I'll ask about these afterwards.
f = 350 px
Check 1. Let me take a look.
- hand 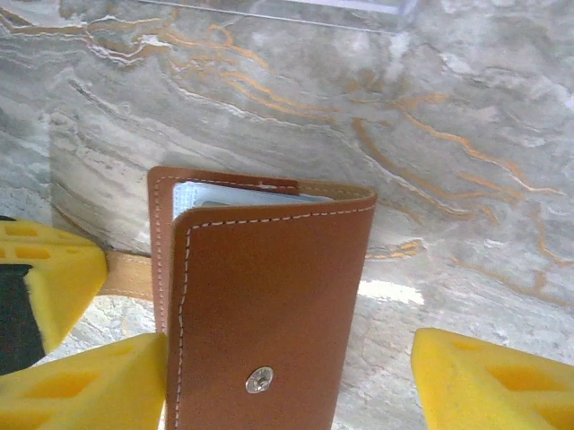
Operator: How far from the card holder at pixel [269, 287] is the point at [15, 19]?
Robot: Taking depth into account, the point at [15, 19] and the card holder at pixel [269, 287] are 14.2 cm apart.
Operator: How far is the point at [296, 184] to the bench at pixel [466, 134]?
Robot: The actual distance between the point at [296, 184] and the bench at pixel [466, 134] is close to 5.9 cm.
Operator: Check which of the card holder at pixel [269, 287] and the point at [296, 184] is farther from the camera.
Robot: Of the card holder at pixel [269, 287] and the point at [296, 184], the more distant from the viewpoint is the point at [296, 184].
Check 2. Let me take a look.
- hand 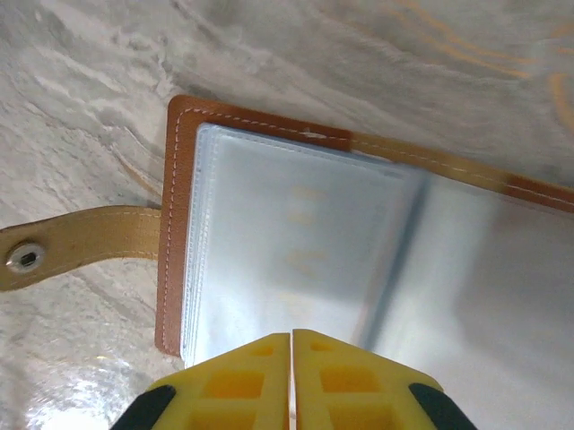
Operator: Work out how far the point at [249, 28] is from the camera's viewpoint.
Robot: The camera is separated from the point at [249, 28] by 10.1 cm.
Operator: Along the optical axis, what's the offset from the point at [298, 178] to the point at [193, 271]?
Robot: Relative to the point at [298, 178], the point at [193, 271] is further back by 2.2 cm.
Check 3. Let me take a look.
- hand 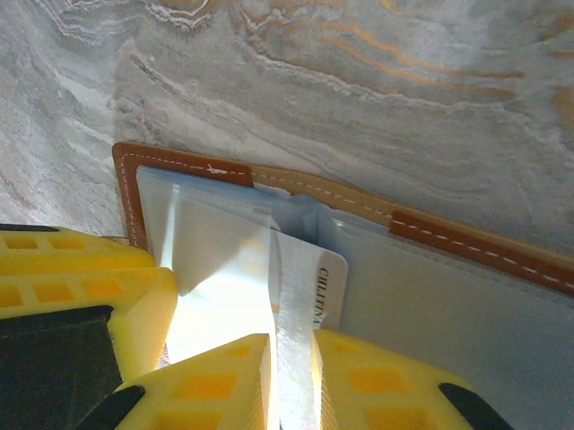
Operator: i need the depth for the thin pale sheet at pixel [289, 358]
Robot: The thin pale sheet at pixel [289, 358] lies at roughly 10.3 cm from the camera.
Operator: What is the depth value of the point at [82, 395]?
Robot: The distance from the camera to the point at [82, 395] comes out to 8.5 cm.
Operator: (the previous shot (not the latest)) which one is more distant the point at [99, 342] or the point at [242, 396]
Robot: For the point at [99, 342] versus the point at [242, 396], the deeper object is the point at [99, 342].
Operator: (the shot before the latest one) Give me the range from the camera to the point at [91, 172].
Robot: Seen from the camera, the point at [91, 172] lies at a depth of 12.9 cm.
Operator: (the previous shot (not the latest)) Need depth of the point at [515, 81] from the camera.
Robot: Seen from the camera, the point at [515, 81] lies at a depth of 9.2 cm.
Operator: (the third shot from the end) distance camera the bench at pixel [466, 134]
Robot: The camera sees the bench at pixel [466, 134] at a depth of 11.4 cm.
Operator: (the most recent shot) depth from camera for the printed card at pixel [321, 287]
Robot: The printed card at pixel [321, 287] has a depth from the camera of 8.8 cm.
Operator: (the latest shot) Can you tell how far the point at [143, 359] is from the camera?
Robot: Measured from the camera, the point at [143, 359] is 9.9 cm away.
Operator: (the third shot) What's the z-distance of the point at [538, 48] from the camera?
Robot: The range from the camera to the point at [538, 48] is 6.2 cm.
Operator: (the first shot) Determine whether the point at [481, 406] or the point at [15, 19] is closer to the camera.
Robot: Between the point at [481, 406] and the point at [15, 19], the one that comes first in depth is the point at [481, 406].
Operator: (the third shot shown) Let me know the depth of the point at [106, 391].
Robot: The point at [106, 391] is at a depth of 9.0 cm.
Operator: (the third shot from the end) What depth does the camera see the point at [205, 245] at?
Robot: The point at [205, 245] sits 7.3 cm from the camera.
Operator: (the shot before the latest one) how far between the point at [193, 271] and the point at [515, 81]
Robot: In the real scene, the point at [193, 271] and the point at [515, 81] are separated by 11.4 cm, point to point.
